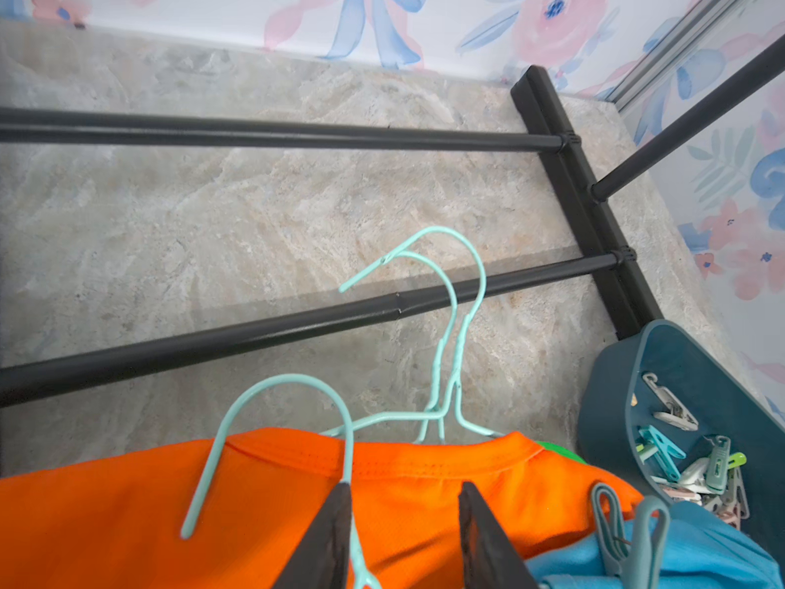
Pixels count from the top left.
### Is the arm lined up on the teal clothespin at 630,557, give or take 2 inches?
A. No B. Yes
A.

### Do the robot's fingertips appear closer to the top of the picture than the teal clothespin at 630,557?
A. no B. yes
B.

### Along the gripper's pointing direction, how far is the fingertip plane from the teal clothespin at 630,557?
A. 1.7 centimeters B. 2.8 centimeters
B.

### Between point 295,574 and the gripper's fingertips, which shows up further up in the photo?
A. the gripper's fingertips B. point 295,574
A.

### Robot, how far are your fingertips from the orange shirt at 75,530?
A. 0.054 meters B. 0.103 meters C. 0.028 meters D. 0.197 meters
B.

